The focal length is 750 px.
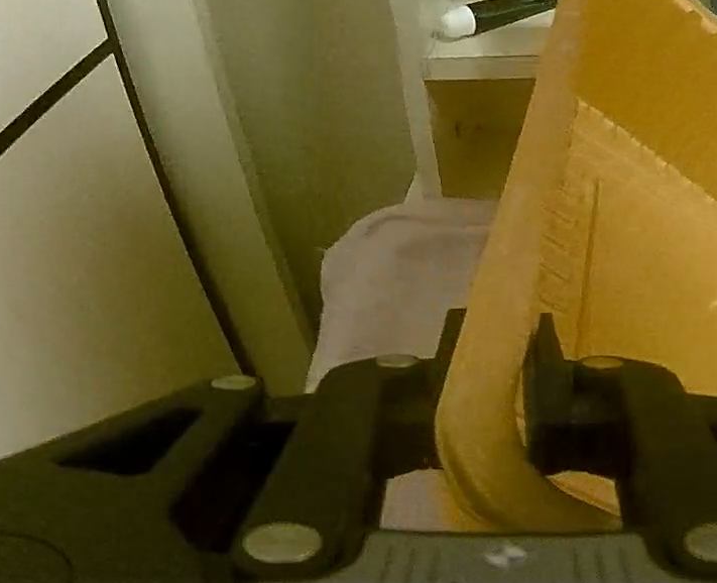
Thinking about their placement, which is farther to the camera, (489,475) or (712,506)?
(489,475)

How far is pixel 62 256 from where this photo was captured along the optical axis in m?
0.435

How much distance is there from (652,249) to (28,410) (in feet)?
1.131

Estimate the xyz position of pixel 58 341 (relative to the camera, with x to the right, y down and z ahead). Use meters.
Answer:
(-0.183, 0.036, 0.436)

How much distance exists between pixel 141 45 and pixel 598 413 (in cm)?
44.5

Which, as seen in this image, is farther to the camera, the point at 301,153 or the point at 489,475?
the point at 301,153

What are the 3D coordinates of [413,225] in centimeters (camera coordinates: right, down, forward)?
(3.1, -3.7, 42.0)

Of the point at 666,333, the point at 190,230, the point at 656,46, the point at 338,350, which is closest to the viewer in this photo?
the point at 666,333

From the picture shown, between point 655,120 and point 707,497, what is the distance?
0.934 ft

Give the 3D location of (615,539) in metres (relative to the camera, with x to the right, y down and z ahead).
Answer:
(0.022, 0.023, 0.064)

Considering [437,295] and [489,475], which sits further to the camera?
[437,295]

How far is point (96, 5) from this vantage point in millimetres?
441

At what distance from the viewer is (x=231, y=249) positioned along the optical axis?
579 mm

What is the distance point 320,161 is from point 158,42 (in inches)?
5.83

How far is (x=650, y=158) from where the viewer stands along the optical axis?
1.050 ft

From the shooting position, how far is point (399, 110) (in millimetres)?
500

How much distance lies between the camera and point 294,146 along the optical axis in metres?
0.541

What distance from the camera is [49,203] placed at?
0.423 meters

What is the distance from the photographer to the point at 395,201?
55.3 centimetres

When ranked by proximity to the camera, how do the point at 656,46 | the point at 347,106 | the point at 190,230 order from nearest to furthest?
the point at 656,46 < the point at 347,106 < the point at 190,230

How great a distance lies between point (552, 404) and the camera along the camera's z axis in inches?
4.07

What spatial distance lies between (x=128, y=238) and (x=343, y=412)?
1.426 ft

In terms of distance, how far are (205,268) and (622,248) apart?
397 millimetres
